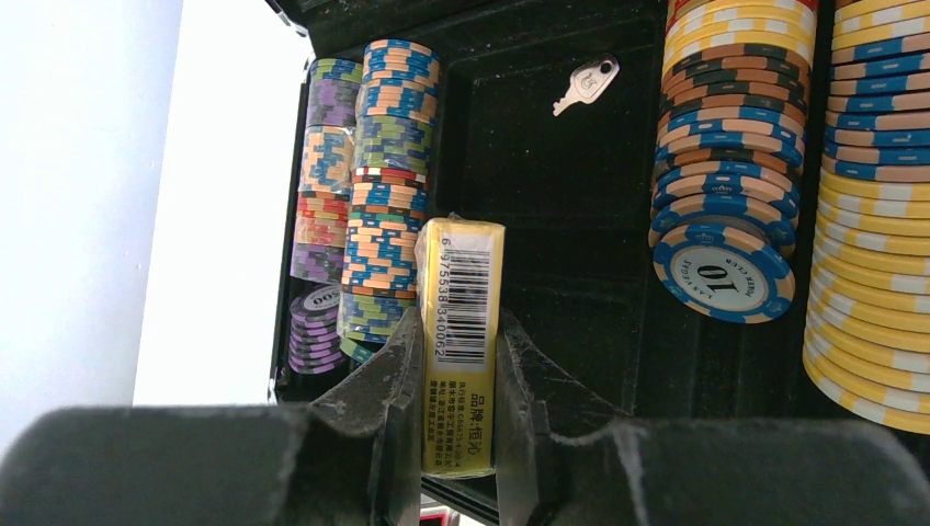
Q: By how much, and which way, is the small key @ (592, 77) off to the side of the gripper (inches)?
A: Right by 2.1 in
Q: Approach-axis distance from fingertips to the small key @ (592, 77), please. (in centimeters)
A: 9.8 cm
